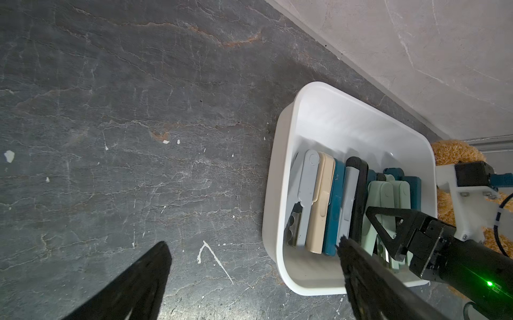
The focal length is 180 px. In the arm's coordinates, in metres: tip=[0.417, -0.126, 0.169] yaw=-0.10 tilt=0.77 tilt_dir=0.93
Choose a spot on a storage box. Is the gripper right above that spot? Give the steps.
Storage box: at (326, 122)
Where the gripper would land: (204, 214)
Offset right in the picture ≈ 0.208 m
Offset up in the picture ≈ 0.138 m
Picture right, in the arm's axes = (cos(yaw), sin(yaw)) = (cos(-0.10), sin(-0.10)) = (0.995, -0.100)
Picture up, in the arm's axes = (-sin(yaw), cos(yaw)) = (0.100, 0.995)
Move = offset right × picture right + offset up × picture up = 0.208 × (0.995, -0.100) + 0.138 × (0.100, 0.995) = (0.221, 0.117) m
New position = tip + move = (0.417, -0.126) + (0.221, 0.117) = (0.638, -0.009) m
Length of the move = √(0.221² + 0.117²) = 0.250 m
Lined up (within 0.02 m)? 0.250 ≥ 0.02, so no
